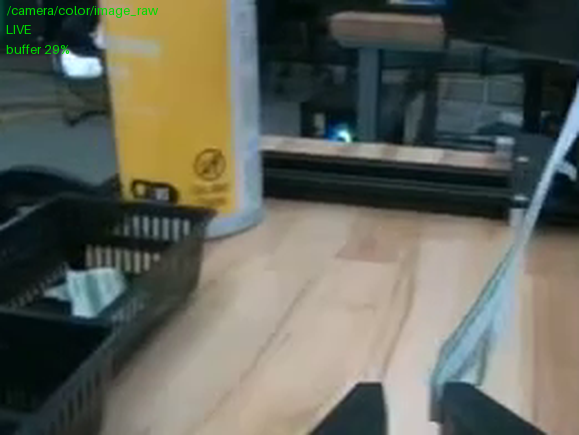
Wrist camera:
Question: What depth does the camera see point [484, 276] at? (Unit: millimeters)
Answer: About 484 mm.

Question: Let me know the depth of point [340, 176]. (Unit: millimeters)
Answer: About 631 mm.

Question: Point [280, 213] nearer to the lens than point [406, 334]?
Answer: Nope.

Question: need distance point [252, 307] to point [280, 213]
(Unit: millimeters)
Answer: About 162 mm.

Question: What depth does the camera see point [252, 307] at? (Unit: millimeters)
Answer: About 452 mm.

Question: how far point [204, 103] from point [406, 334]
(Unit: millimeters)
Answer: About 220 mm.

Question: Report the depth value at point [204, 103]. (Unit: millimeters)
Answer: About 517 mm.

